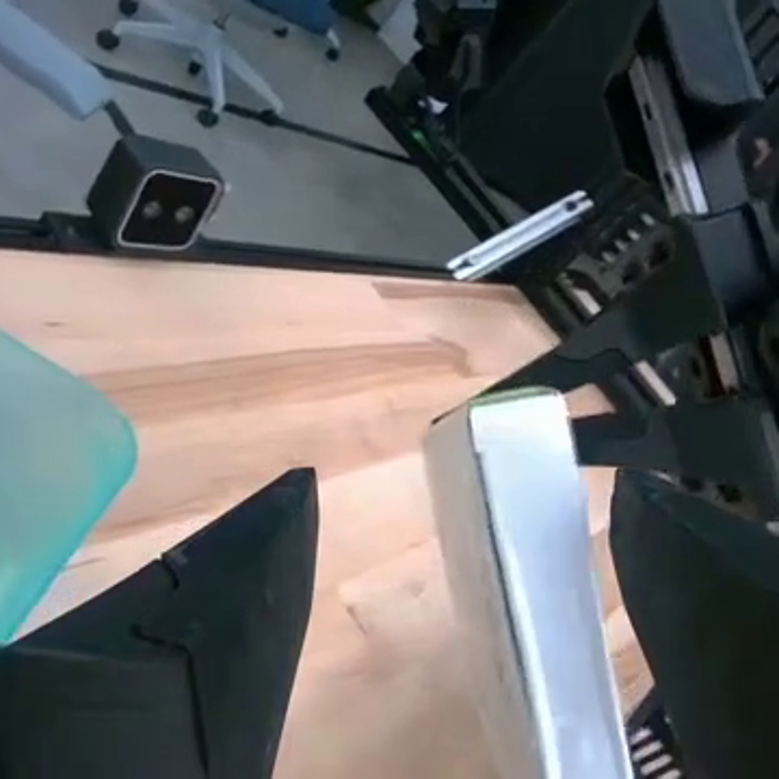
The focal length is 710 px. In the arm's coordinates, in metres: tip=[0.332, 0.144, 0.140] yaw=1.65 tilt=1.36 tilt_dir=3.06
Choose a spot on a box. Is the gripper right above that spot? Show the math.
Box: pixel (535, 574)
Spot straight below the gripper: (481, 502)
Offset right in the picture ≈ 0.014 m
Offset up in the picture ≈ -0.004 m
Picture right, in the arm's axes = (cos(yaw), sin(yaw)) = (cos(1.65), sin(1.65)) = (-0.079, 0.997)
Picture up, in the arm's axes = (-sin(yaw), cos(yaw)) = (-0.997, -0.079)
Move = offset right × picture right + offset up × picture up = 0.014 × (-0.079, 0.997) + (-0.004) × (-0.997, -0.079) = (0.003, 0.014) m
New position = tip + move = (0.332, 0.144) + (0.003, 0.014) = (0.335, 0.158) m
Distance to move = √(0.003² + 0.014²) = 0.014 m
Lined up (within 0.02 m)? 0.014 < 0.02, so yes
